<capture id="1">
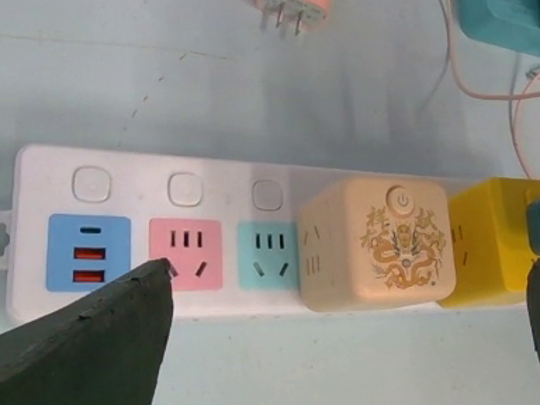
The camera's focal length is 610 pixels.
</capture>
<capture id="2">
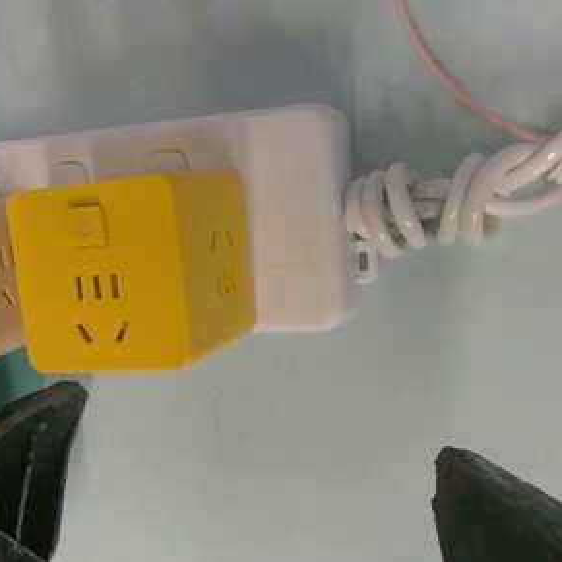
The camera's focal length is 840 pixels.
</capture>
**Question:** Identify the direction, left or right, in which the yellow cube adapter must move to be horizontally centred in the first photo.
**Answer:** left

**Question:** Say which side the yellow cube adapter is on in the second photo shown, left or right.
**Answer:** left

